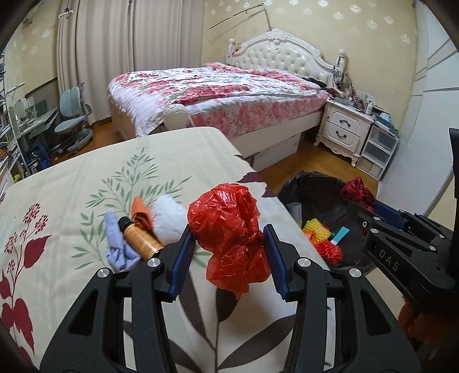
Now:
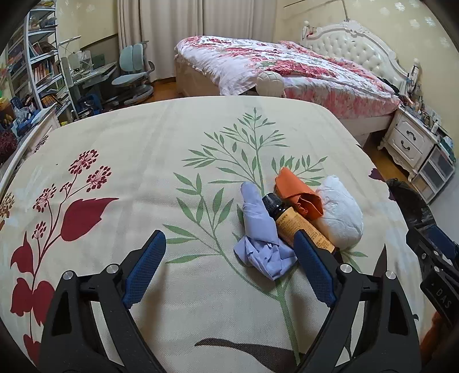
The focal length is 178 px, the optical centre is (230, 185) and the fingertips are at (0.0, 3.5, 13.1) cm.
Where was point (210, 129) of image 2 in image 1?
[106, 175]
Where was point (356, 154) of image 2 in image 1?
[229, 164]
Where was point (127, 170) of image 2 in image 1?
[56, 215]
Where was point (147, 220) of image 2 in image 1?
[66, 246]
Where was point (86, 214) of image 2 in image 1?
[36, 248]
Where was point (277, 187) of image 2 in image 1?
[132, 211]
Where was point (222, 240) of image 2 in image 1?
[101, 252]
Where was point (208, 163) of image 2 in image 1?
[99, 203]
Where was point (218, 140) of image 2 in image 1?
[109, 184]
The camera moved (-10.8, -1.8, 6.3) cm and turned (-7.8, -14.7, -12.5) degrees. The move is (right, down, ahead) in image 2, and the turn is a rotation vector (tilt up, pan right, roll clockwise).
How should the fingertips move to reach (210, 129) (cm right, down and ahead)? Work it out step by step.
In image 1: (106, 175)
Lens distortion: too large to triangulate
Depth by eye: about 23.1 cm
Right of the camera: about -2.6 cm
Down from the camera: about -7.6 cm
Offset = (right, down, depth) - fingertips = (-2.6, -7.6, 23.1) - (0.0, 3.5, 13.1) = (-2.6, -11.1, 10.0) cm
If I closed now, would that point be between the fingertips? no
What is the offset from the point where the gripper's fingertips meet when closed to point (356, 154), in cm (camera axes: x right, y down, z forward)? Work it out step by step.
In image 1: (229, 164)
Lens distortion: too large to triangulate
Depth by eye: about 21.9 cm
Right of the camera: about 19.4 cm
Down from the camera: about -4.8 cm
Offset = (right, down, depth) - fingertips = (19.4, -4.8, 21.9) - (0.0, 3.5, 13.1) = (19.4, -8.3, 8.8) cm
If I closed now, would that point be between the fingertips? no
